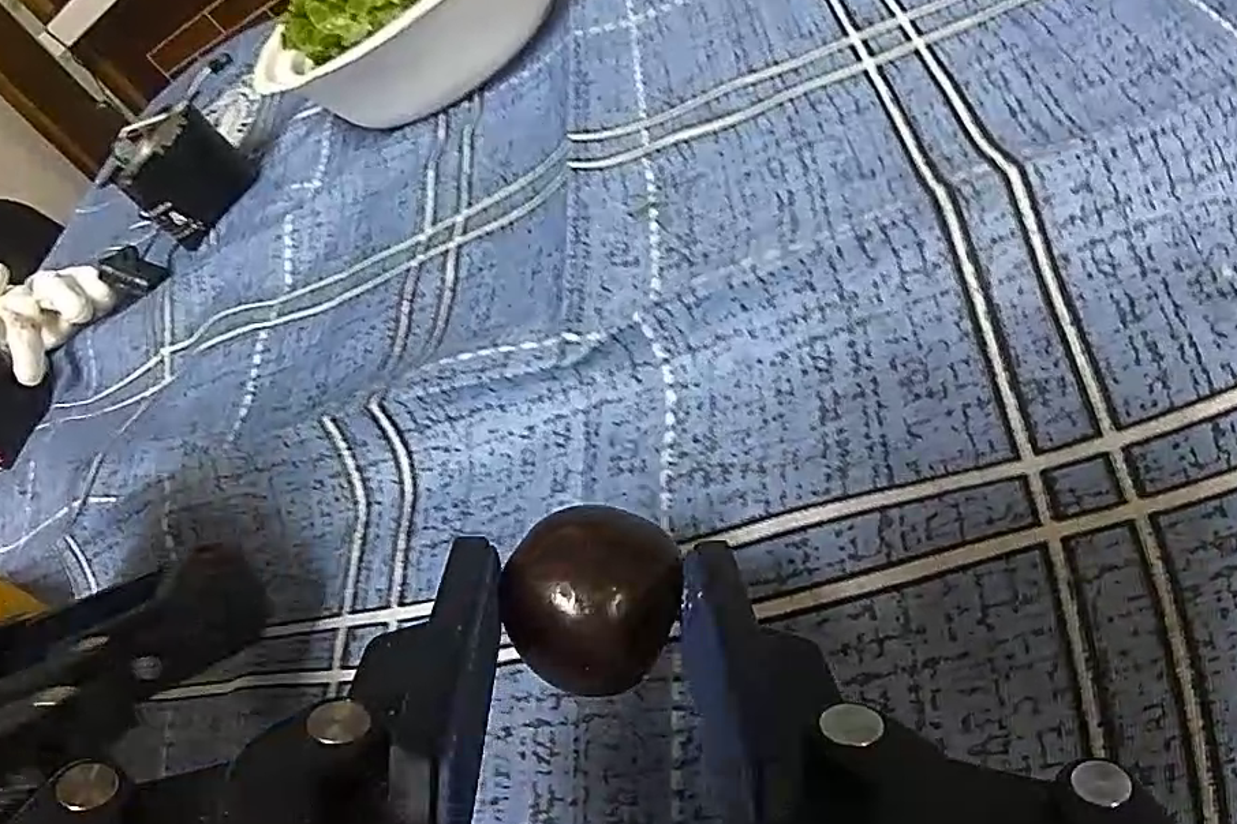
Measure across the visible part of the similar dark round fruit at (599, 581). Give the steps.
Actual size ≈ 2.9 cm
Edge pixels: (542, 677), (639, 516)
Size in pixels = √((639 - 542)² + (677 - 516)²) = 188 px
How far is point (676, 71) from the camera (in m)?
0.26
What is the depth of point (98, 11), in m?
1.13
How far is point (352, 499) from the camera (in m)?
0.21
